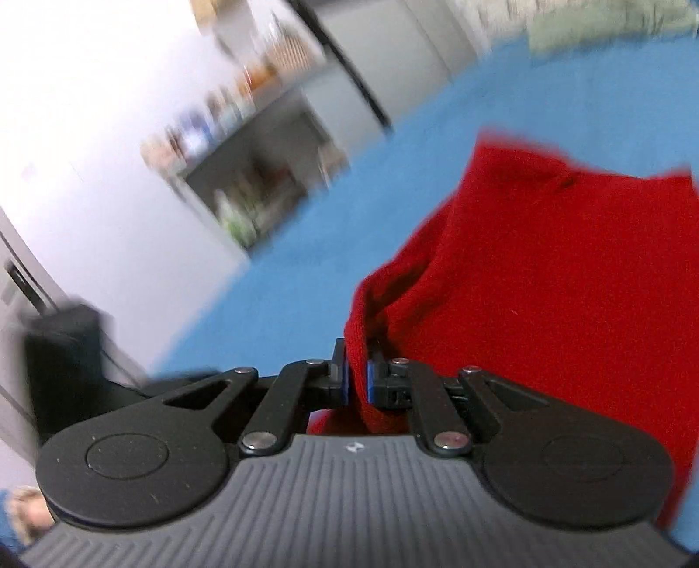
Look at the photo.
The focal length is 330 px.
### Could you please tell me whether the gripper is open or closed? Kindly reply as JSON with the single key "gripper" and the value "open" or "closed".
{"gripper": "closed"}

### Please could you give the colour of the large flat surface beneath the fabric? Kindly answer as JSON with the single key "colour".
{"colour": "blue"}

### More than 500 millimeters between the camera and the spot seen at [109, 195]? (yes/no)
yes

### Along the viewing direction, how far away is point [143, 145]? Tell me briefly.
Depth: 1044 millimeters.

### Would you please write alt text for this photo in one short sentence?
A black and grey robot gripper pinches a piece of red fabric above a blue surface.

